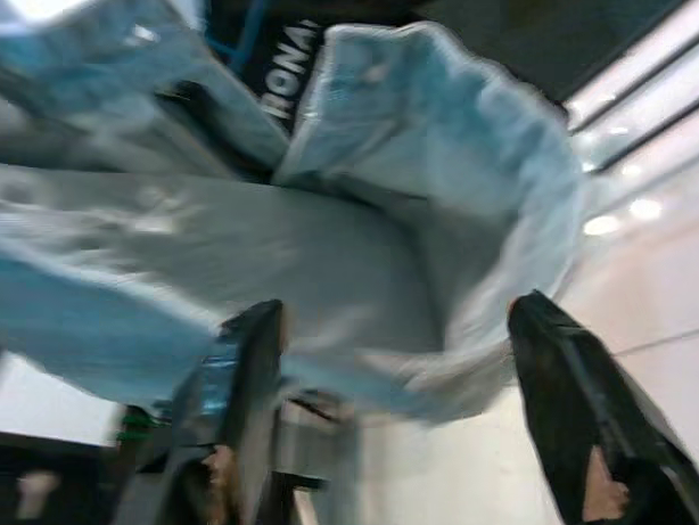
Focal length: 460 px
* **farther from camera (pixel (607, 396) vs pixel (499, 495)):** Pixel (499, 495)
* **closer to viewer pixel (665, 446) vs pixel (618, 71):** Pixel (665, 446)
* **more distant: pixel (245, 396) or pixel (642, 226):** Pixel (642, 226)
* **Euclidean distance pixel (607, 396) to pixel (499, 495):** 88.1 centimeters
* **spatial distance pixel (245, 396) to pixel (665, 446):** 6.2 centimeters
